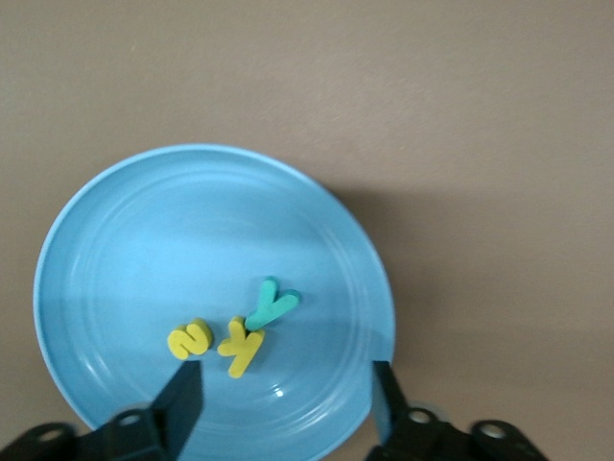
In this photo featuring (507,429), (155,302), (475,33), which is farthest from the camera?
(155,302)

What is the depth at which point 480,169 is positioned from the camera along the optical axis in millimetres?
202

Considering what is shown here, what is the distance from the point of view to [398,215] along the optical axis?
0.686 ft

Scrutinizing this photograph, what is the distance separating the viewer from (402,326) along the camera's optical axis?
0.22 meters

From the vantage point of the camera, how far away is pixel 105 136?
208 millimetres

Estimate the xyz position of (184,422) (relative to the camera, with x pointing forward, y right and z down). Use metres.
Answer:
(0.133, -0.045, 0.067)

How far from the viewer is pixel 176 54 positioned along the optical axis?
0.20 m

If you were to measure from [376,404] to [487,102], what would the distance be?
0.16m

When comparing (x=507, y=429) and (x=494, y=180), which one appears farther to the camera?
(x=494, y=180)

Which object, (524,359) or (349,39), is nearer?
(349,39)

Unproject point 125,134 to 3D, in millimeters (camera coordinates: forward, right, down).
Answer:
(207, -104, -56)

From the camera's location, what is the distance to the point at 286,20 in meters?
0.19

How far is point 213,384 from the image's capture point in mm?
228

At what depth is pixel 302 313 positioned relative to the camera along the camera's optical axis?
0.22 meters

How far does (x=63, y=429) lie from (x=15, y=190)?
0.17 metres

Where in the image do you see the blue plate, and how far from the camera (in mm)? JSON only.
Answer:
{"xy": [143, 240], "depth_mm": 210}

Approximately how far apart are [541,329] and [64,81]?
308mm
